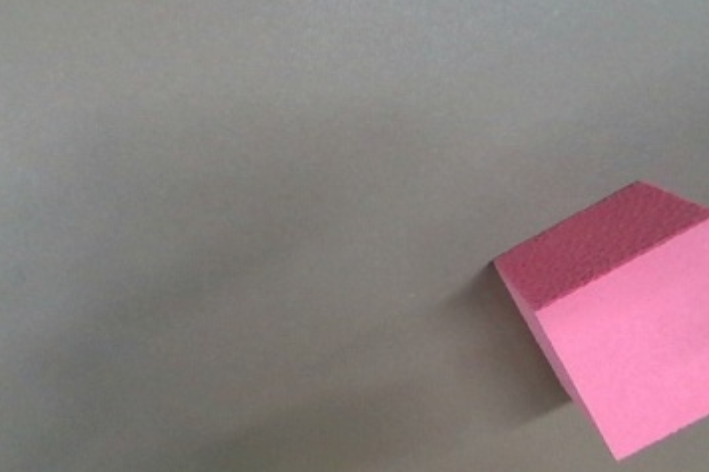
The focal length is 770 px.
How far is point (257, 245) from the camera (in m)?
0.283
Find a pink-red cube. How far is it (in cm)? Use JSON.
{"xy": [636, 297], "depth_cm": 22.7}
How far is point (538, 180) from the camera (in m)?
0.276
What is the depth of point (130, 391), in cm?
29.9
